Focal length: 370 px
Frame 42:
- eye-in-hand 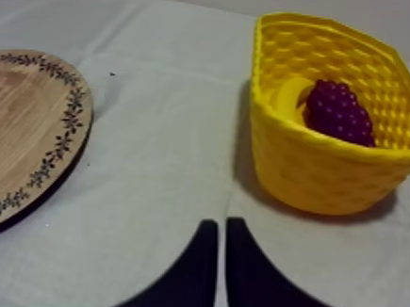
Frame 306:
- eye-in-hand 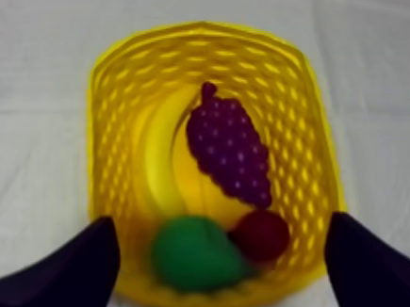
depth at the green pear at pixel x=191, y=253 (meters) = 0.223
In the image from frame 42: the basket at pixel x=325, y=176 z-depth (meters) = 0.277
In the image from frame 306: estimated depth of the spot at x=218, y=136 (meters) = 0.324
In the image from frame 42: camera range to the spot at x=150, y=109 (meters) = 0.410
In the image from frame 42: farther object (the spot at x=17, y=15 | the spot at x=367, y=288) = spot at x=17, y=15
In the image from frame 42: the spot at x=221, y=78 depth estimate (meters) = 0.467
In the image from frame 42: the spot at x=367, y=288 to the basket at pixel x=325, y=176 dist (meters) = 0.111
